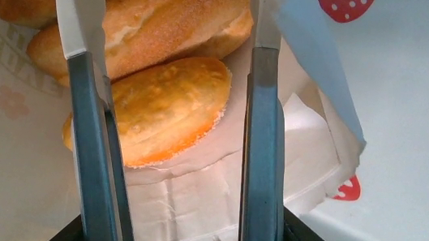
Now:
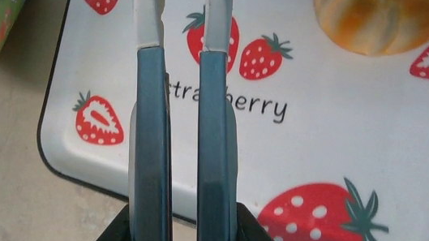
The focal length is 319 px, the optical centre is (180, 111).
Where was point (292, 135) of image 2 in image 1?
out of view
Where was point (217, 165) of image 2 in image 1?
moved
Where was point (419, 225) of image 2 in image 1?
out of view
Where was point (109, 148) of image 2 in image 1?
[333, 202]
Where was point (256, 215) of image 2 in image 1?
out of view
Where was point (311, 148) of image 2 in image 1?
out of view
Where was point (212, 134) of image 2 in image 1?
moved
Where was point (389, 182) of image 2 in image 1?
out of view
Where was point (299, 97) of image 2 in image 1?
out of view
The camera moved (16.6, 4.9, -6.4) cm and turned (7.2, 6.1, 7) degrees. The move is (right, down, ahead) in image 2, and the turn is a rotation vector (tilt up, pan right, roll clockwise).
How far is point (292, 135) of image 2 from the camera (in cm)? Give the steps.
In image 1: out of view, so can't triangulate
Depth by eye ≈ 24.0 cm
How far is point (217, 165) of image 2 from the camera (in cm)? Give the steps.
In image 1: it moved, so can't triangulate
Depth by eye ≈ 7.7 cm
